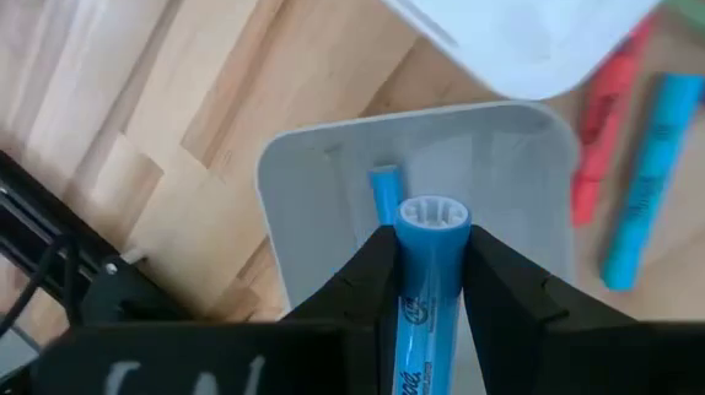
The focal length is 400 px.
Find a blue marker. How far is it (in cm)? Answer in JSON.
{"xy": [683, 87], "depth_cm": 18.5}
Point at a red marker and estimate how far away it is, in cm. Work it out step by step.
Pixel: (604, 108)
Opposite edges: (573, 218), (623, 44)
Size in pixels = √((623 - 573)² + (218 - 44)²) = 181 px
Physical size ≈ 9.1 cm
Distance from the camera = focal length × physical size / size in pixels = 400 × 9.1 / 181 = 20.1 cm
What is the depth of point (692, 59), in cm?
19.4
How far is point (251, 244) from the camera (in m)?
0.304
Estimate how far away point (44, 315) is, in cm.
38.9
